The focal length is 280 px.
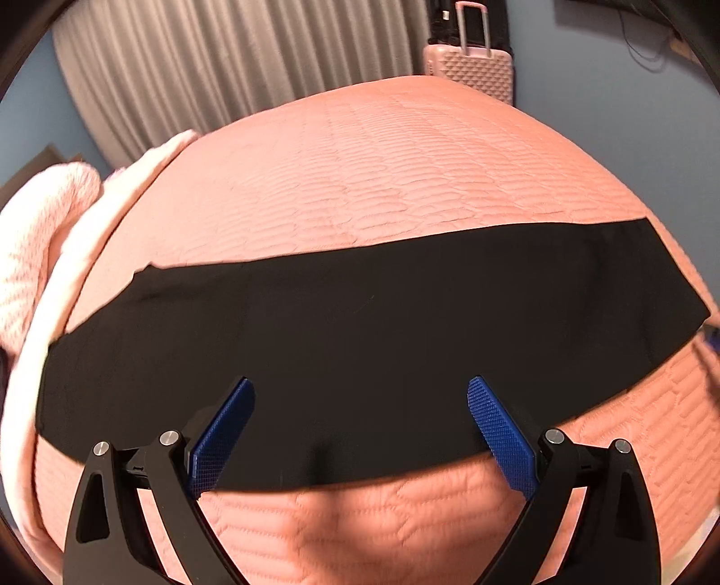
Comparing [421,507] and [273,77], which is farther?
[273,77]

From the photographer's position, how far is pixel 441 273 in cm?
21.6

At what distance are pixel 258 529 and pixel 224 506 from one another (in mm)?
31

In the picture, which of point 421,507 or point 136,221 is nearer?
point 421,507

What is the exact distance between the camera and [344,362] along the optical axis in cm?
18.7

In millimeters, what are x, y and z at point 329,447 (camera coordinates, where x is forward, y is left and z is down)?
(153, 20, 89)

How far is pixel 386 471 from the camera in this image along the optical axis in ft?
0.456

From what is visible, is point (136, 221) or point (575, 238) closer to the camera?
point (575, 238)

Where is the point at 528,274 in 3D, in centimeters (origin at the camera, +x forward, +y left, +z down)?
(19.9, -13.7, -2.3)

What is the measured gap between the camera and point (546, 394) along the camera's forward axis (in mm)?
143

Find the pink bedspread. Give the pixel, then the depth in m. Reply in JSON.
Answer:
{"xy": [382, 171], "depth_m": 0.339}

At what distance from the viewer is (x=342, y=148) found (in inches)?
16.25

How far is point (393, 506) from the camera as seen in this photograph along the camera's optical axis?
0.127 metres

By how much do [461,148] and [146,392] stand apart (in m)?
0.502

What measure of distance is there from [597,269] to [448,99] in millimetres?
595

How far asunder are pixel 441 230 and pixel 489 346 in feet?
0.408

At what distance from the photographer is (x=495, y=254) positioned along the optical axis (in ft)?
0.715

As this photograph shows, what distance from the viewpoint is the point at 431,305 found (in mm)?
201
